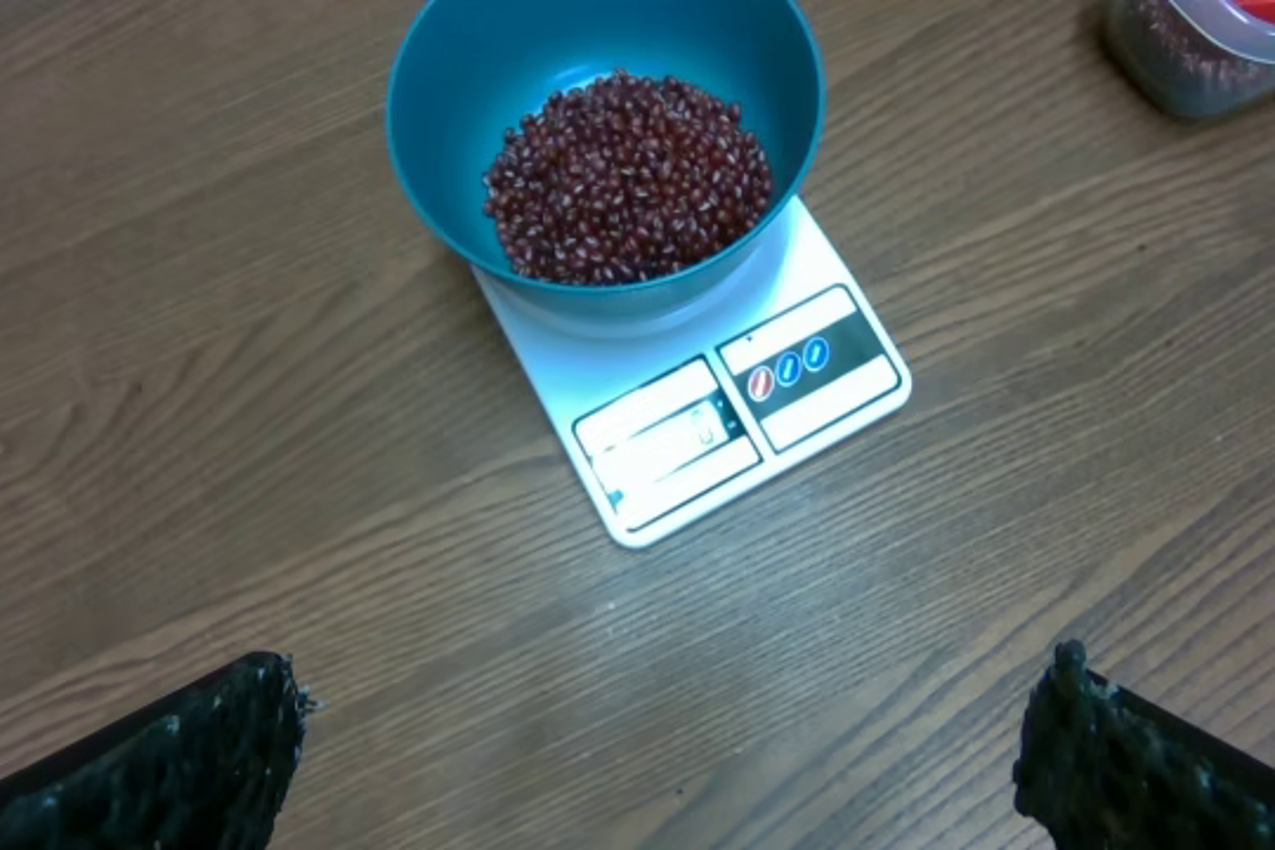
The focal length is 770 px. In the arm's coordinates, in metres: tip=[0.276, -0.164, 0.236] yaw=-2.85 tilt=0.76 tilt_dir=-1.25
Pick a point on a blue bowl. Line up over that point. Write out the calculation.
Blue bowl: pixel (494, 55)
Where the gripper would land: (681, 679)
Gap right in the picture ≈ -0.084 m
Gap up in the picture ≈ 0.260 m
Picture right, in the arm's axes = (cos(yaw), sin(yaw)) = (cos(-2.85), sin(-2.85)) = (-0.958, -0.287)
Picture up, in the arm's axes = (-sin(yaw), cos(yaw)) = (0.287, -0.958)
Move = gap right × picture right + gap up × picture up = -0.084 × (-0.958, -0.287) + 0.260 × (0.287, -0.958) = (0.155, -0.225) m
Goal = tip + move = (0.276, -0.164) + (0.155, -0.225) = (0.431, -0.389) m
Length of the move = √(0.155² + (-0.225)²) = 0.273 m
Already lined up (within 0.02 m)? 0.273 ≥ 0.02, so no
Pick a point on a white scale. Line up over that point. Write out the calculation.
White scale: pixel (700, 393)
Where the gripper would land: (681, 679)
Gap right in the picture ≈ 0.007 m
Gap up in the picture ≈ 0.122 m
Picture right, in the arm's axes = (cos(yaw), sin(yaw)) = (cos(-2.85), sin(-2.85)) = (-0.958, -0.287)
Picture up, in the arm's axes = (-sin(yaw), cos(yaw)) = (0.287, -0.958)
Move = gap right × picture right + gap up × picture up = 0.007 × (-0.958, -0.287) + 0.122 × (0.287, -0.958) = (0.028, -0.119) m
Goal = tip + move = (0.276, -0.164) + (0.028, -0.119) = (0.304, -0.283) m
Length of the move = √(0.028² + (-0.119)²) = 0.122 m
Already lined up (within 0.02 m)? 0.122 ≥ 0.02, so no
